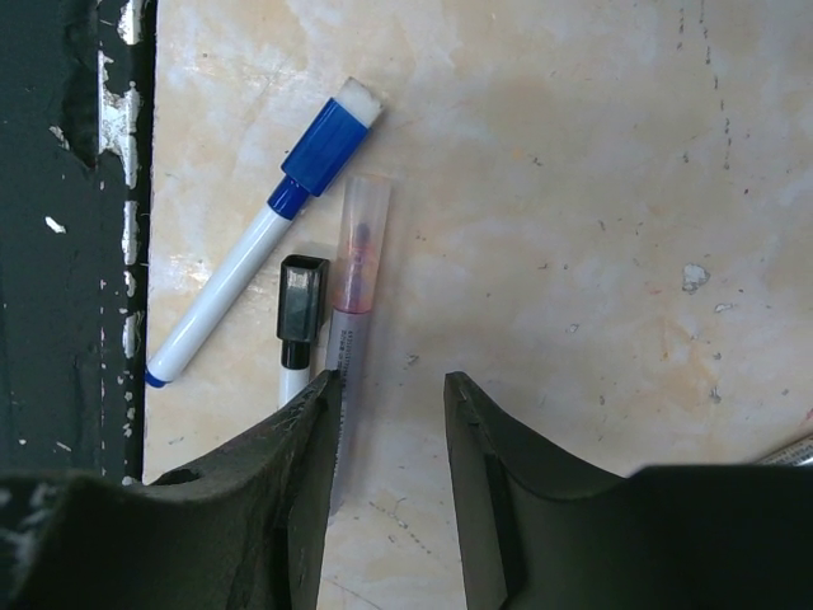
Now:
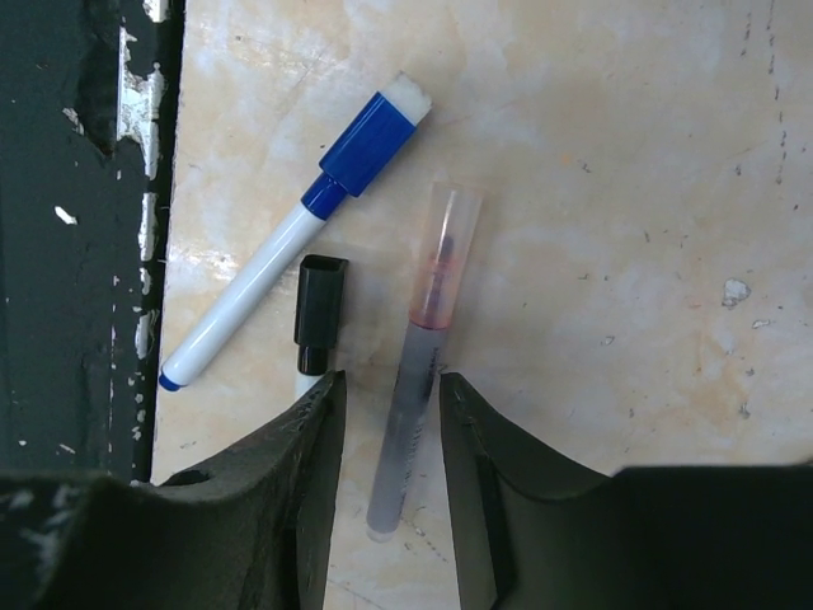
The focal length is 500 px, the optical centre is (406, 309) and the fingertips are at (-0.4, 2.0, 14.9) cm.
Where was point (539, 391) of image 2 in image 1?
[508, 380]
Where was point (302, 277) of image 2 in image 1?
[283, 277]
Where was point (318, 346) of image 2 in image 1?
[299, 342]
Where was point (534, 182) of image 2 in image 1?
[487, 177]
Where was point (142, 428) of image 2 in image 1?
[133, 426]
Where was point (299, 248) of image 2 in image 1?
[269, 247]
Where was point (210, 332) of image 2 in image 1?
[189, 330]
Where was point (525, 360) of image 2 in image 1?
[492, 350]
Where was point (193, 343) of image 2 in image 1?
[175, 341]
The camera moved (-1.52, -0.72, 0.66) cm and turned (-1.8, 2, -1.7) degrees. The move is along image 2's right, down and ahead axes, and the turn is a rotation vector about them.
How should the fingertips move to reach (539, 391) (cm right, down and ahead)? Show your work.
Match in image 1: (508, 380)
Lens distortion: small
Without the rotation = (508, 380) rotated by (1.8, -2, 1.7) degrees = (488, 366)
Disparity in x = 488 - 539 = -51 px
Pixels from centre = 488 - 406 = 82 px
Depth = (focal length × move right - pixels from centre × move ahead) / disparity = (500 × (-1.52) - 82 × 0.66) / (-51) = (-760 - 54.12) / (-51) = -814.12 / (-51) = 16.0 cm
Right of the camera = (x - centre x) × depth / focal length = (539 - 406) × 16.0 / 500 = 4.3 cm
Down from the camera = (y - centre y) × depth / focal length = (391 - 309) × 16.0 / 500 = 2.6 cm
Offset = (right, down, depth) - fingertips = (4.3, 2.6, 16.0) - (-0.4, 2.0, 14.9) = (4.7, 0.6, 1.1) cm
Would closing now pinch that exact spot? maybe
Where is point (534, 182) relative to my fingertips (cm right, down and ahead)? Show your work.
Match in image 1: (487, 177)
Lens distortion: small
Without the rotation = (487, 177) rotated by (1.8, -2, 1.7) degrees = (474, 163)
Disparity in x = 474 - 534 = -60 px
Pixels from centre = 474 - 406 = 68 px
Depth = (focal length × move right - pixels from centre × move ahead) / disparity = (500 × (-1.52) - 68 × 0.66) / (-60) = (-760 - 44.88) / (-60) = -804.88 / (-60) = 13.4 cm
Right of the camera = (x - centre x) × depth / focal length = (534 - 406) × 13.4 / 500 = 3.4 cm
Down from the camera = (y - centre y) × depth / focal length = (182 - 309) × 13.4 / 500 = -3.4 cm
Offset = (right, down, depth) - fingertips = (3.4, -3.4, 13.4) - (-0.4, 2.0, 14.9) = (3.8, -5.4, -1.5) cm
Would closing now pinch that exact spot? no
